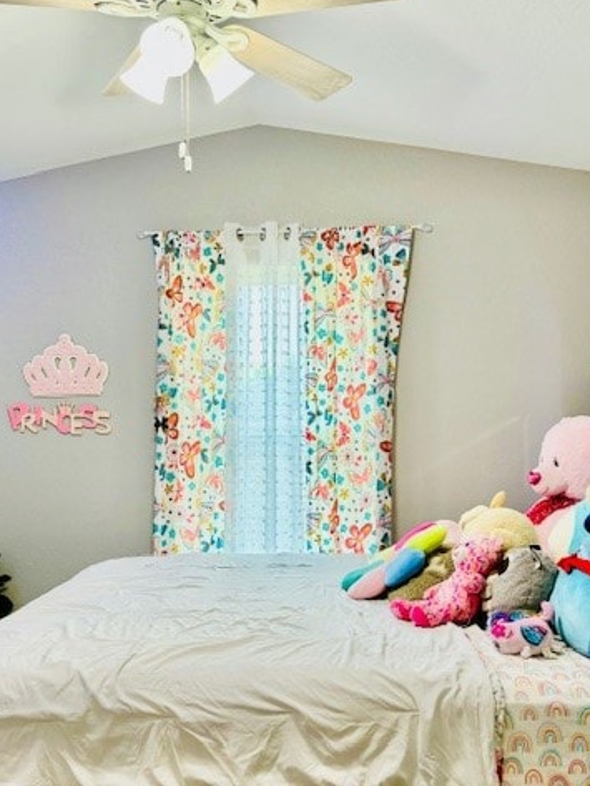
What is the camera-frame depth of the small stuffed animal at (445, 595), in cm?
203.1
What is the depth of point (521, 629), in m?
1.746
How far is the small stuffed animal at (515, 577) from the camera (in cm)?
193.4
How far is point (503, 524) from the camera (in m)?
2.223
